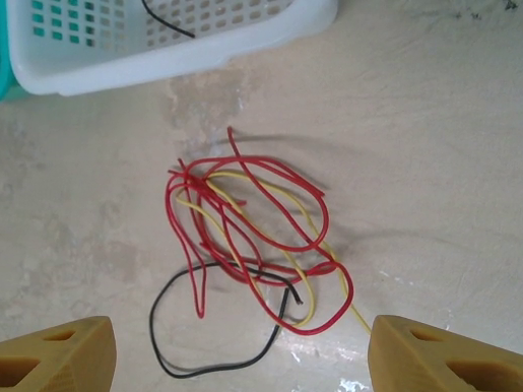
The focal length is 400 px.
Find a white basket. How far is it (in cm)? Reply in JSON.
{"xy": [84, 36], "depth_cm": 33.9}
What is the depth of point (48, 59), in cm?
31.3
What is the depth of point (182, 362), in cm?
36.9
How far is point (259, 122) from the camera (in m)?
0.31
